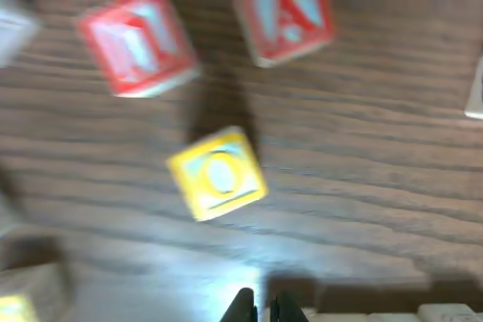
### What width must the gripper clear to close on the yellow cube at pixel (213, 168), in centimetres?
Roughly 3.2 centimetres.

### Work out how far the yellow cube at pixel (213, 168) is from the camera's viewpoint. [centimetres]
I'd say 13.7 centimetres.

